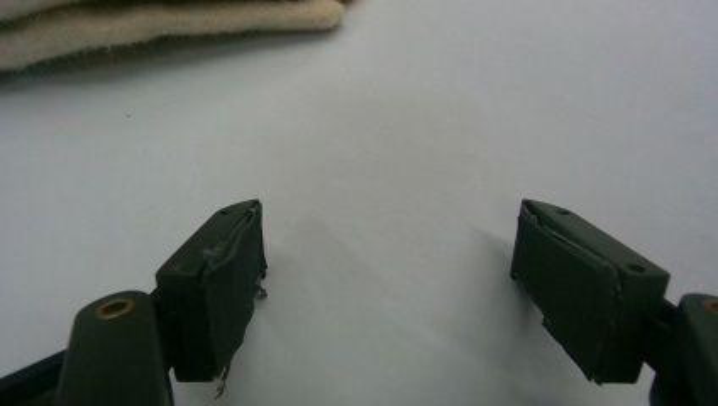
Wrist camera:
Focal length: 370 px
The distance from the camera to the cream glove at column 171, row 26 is 0.139 metres.
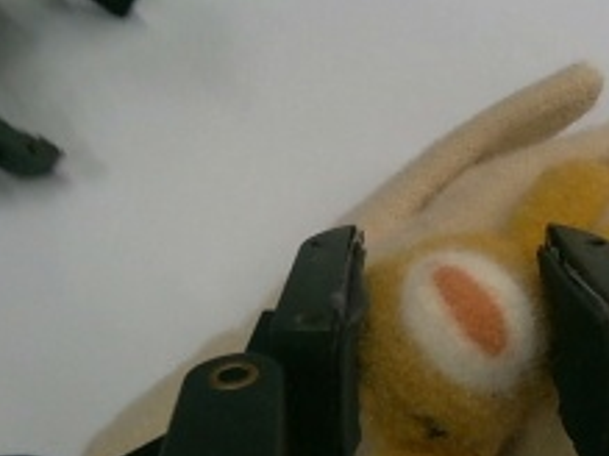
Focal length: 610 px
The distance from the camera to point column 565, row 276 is 0.083 metres.
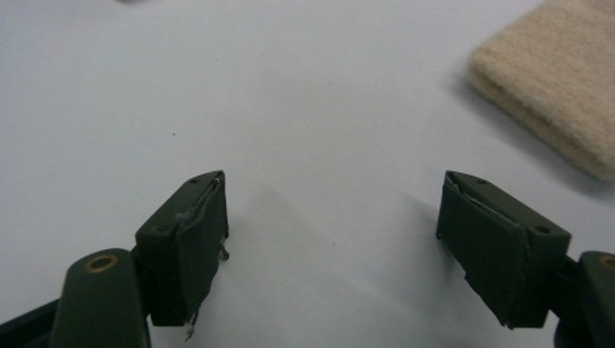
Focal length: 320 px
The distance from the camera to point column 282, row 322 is 0.097 metres.
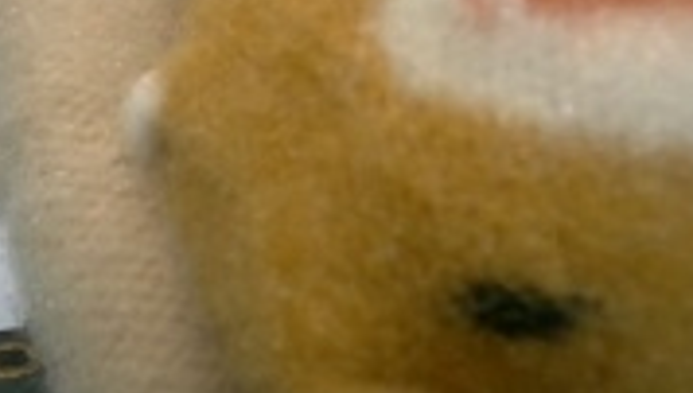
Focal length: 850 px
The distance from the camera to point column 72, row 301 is 0.067 metres.
